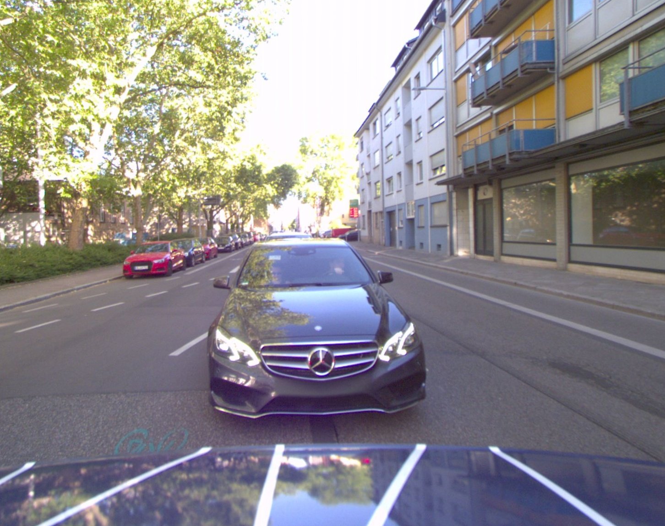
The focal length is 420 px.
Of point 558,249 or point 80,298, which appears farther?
point 558,249

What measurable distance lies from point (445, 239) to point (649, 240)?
325 inches

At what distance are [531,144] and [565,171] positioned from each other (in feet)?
4.22

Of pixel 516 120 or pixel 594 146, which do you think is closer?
pixel 594 146

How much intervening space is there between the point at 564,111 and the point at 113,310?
1417cm

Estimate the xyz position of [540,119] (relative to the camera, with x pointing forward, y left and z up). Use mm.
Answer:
(14820, -6865, 4856)

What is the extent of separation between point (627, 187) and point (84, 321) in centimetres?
2006

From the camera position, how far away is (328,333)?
3.41 metres

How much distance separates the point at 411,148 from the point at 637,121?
801 inches

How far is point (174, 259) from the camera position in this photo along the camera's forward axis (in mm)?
16492

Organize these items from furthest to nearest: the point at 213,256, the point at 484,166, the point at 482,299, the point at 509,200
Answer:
1. the point at 213,256
2. the point at 509,200
3. the point at 484,166
4. the point at 482,299

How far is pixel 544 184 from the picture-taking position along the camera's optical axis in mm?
14869

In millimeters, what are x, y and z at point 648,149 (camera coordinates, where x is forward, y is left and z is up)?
(10902, -7442, 2746)

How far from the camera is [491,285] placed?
43.6 ft

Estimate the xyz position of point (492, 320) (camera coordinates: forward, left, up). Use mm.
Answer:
(8239, -2856, -1034)

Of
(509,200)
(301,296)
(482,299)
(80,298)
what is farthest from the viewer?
(509,200)

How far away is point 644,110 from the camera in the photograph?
907cm

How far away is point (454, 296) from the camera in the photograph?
1093 centimetres

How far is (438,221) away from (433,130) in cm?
534

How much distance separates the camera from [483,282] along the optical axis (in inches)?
555

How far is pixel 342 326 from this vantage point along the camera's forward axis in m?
3.52

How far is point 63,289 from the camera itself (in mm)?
12639

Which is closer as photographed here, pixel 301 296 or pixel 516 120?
pixel 301 296
